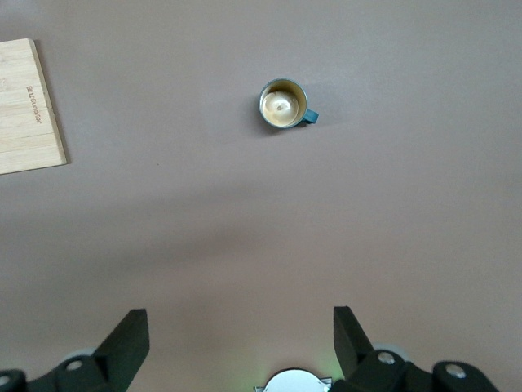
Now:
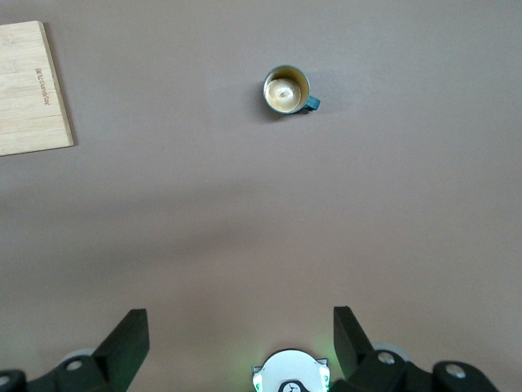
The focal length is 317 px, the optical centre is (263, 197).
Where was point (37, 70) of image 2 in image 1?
[28, 88]
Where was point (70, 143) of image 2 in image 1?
[63, 161]
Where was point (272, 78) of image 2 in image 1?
[268, 91]
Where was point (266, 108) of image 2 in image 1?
[263, 122]
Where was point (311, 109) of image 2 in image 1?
[310, 122]
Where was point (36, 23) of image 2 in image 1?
[26, 40]
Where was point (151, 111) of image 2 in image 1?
[145, 127]
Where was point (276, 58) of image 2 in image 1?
[271, 70]
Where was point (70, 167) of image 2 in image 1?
[63, 186]
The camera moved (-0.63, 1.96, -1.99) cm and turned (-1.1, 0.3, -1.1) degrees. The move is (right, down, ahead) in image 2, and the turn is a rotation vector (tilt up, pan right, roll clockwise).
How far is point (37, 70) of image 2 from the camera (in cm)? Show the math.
In image 1: (28, 88)
Lens distortion: small
With the camera's turn undone = (28, 88) rotated by (1.1, -0.3, 1.1) degrees = (26, 76)
Disparity in x = 26 − 37 = -11 px
Pixels from centre = 26 − 263 = -237 px
Depth = (focal length × move right − pixels from centre × move ahead) / disparity = (317 × (-0.63) − (-237) × (-1.99)) / (-11) = (-199.71 − 471.63) / (-11) = -671.34 / (-11) = 61.0 cm
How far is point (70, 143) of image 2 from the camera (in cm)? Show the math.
In image 1: (63, 161)
Lens distortion: small
With the camera's turn undone = (63, 161) rotated by (1.1, -0.3, 1.1) degrees = (61, 151)
Disparity in x = 61 − 70 = -9 px, too small to triangulate
Depth by eye ≈ 64.7 cm
